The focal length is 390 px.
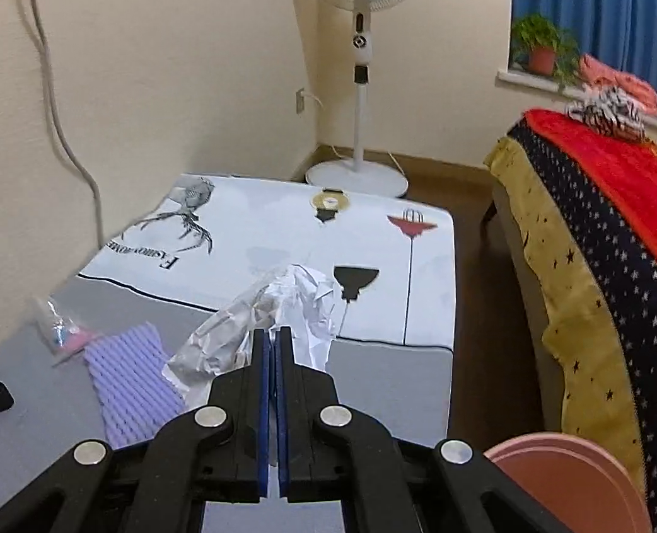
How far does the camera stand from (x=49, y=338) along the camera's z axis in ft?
1.061

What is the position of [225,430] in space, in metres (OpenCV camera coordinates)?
(-0.021, 0.036, 0.077)

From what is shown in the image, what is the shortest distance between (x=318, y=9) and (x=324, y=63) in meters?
0.233

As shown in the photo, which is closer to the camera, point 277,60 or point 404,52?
point 277,60

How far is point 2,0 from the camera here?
8.67 inches

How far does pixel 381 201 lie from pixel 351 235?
10.8 centimetres

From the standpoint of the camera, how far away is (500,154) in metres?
1.089

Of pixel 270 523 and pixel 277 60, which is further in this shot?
pixel 277 60

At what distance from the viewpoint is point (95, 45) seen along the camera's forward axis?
14.93 inches

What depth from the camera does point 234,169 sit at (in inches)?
35.24

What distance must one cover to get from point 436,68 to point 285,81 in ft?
2.120

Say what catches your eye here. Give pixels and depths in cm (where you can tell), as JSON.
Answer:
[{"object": "pink round bin", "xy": [580, 503]}, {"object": "white printed mat", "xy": [302, 238], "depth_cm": 54.3}, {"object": "red blanket", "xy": [649, 238]}, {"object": "cable", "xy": [44, 43]}]

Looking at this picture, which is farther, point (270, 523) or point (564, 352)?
point (564, 352)

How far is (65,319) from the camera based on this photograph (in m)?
0.337

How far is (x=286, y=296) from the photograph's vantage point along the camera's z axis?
0.158m

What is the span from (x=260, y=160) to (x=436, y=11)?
0.937 metres

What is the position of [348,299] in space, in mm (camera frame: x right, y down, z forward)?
(24, 37, 440)

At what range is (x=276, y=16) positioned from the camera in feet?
3.127
